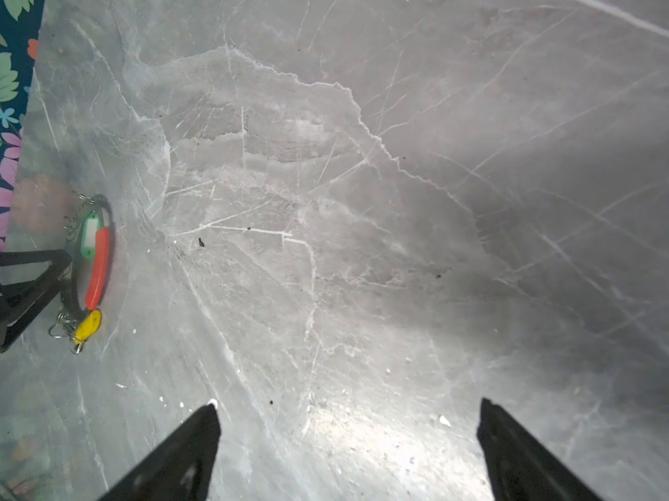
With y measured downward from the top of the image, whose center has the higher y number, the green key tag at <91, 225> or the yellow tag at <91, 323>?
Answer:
the yellow tag
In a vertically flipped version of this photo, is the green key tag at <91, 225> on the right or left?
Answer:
left
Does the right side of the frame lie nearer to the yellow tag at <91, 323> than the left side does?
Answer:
no
